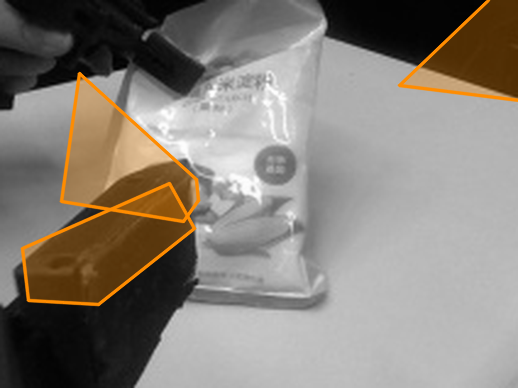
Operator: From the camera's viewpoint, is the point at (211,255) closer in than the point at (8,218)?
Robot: Yes.
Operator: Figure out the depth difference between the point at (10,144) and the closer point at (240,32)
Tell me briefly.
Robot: Roughly 15.1 cm.
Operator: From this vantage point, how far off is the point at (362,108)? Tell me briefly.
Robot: Approximately 52.9 cm.
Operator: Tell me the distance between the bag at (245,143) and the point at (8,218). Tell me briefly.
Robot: Around 18.6 cm.
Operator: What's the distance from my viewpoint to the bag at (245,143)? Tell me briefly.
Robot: Depth: 32.2 cm.
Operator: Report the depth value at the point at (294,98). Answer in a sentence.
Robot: I'd estimate 33.0 cm.
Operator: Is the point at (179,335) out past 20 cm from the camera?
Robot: Yes.
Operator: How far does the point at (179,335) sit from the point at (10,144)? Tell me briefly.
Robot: Estimated: 28.8 cm.
